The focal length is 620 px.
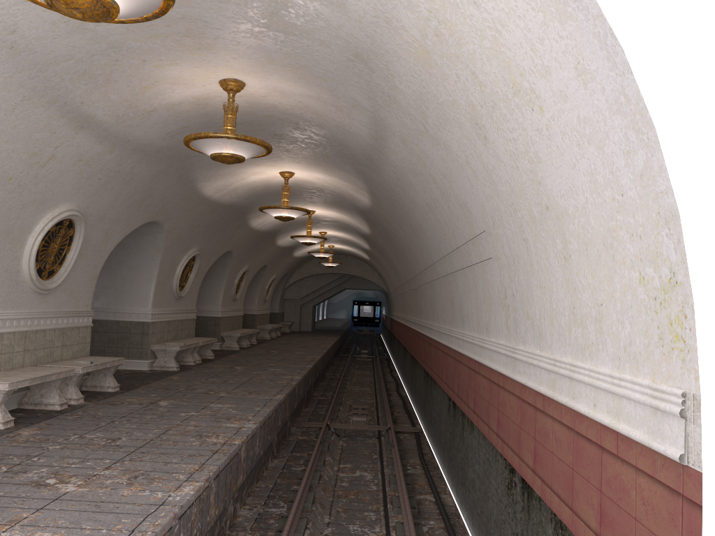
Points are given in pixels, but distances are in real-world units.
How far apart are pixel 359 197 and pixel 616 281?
9.85m

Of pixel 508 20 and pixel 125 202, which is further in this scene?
pixel 125 202

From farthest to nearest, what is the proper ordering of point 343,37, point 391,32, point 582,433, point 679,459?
point 343,37
point 391,32
point 582,433
point 679,459

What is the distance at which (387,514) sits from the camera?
771cm

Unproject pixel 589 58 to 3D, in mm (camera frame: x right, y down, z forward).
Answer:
(929, -840, 2478)

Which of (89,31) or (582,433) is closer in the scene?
(582,433)

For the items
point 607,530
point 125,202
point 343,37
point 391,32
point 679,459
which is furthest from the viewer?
point 125,202

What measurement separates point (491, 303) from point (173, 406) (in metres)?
4.90

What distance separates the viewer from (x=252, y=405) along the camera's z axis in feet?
28.9

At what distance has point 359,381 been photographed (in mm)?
21624

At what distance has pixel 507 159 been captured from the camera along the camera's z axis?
4.01m

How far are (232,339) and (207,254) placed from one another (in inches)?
162

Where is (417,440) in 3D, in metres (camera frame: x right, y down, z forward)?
(1.11, 3.20, 11.53)

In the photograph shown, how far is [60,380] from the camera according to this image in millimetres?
7870

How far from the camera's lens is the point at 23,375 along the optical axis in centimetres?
724

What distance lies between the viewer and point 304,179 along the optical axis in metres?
12.5

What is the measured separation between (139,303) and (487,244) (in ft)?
29.9

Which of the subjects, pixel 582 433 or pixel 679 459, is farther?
pixel 582 433

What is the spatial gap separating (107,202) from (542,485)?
7.44 meters

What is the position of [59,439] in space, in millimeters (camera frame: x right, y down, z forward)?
(-3023, 1740, 6285)

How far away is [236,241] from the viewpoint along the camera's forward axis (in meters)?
17.0

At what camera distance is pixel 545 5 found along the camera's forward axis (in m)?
2.60

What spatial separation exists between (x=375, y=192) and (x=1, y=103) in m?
6.10
